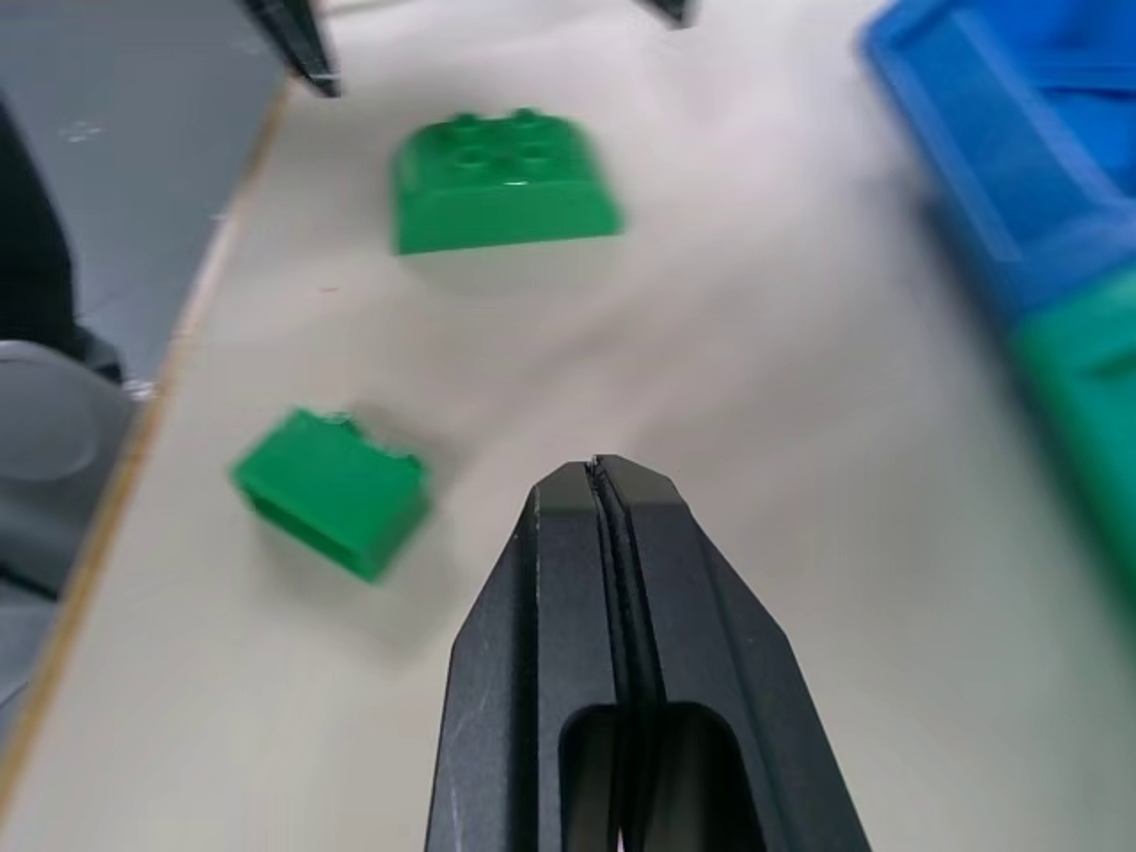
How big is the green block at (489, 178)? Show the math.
Real size ≈ 5.7 cm
Endpoints: (392, 188), (599, 168)
Size in pixels = √((599 − 392)² + (188 − 168)²) = 208 px
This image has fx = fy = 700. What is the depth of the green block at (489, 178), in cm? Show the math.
Distance = focal length × real size / size in pixels = 700 × 5.7 / 208 = 19.2 cm
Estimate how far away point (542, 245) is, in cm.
20.0
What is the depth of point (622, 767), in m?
0.061
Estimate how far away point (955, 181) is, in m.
0.171
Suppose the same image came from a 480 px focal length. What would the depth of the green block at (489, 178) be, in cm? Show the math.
Distance = focal length × real size / size in pixels = 480 × 5.7 / 208 = 13.2 cm
